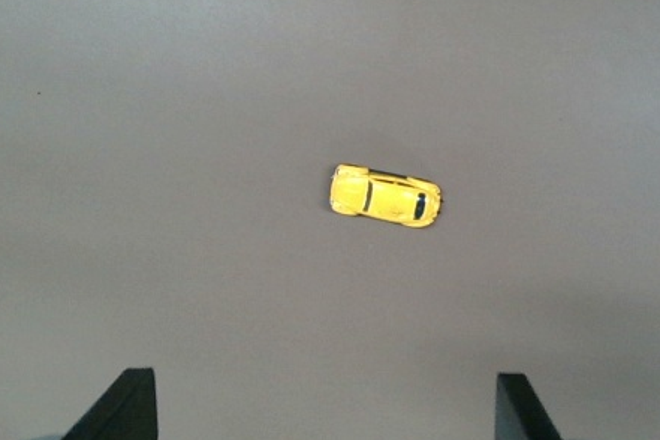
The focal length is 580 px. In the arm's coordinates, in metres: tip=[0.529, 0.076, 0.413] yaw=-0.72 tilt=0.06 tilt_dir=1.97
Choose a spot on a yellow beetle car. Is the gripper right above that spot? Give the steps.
Yellow beetle car: at (373, 193)
Going straight down, the gripper lands at: (376, 203)
Offset right in the picture ≈ -0.003 m
Offset up in the picture ≈ 0.008 m
Picture right, in the arm's axes = (cos(yaw), sin(yaw)) = (cos(-0.72), sin(-0.72)) = (0.752, -0.659)
Picture up, in the arm's axes = (-sin(yaw), cos(yaw)) = (0.659, 0.752)
Move = offset right × picture right + offset up × picture up = -0.003 × (0.752, -0.659) + 0.008 × (0.659, 0.752) = (0.003, 0.008) m
New position = tip + move = (0.529, 0.076) + (0.003, 0.008) = (0.532, 0.084) m
Length of the move = √(0.003² + 0.008²) = 0.009 m
Lined up (within 0.02 m)? 0.009 < 0.02, so yes
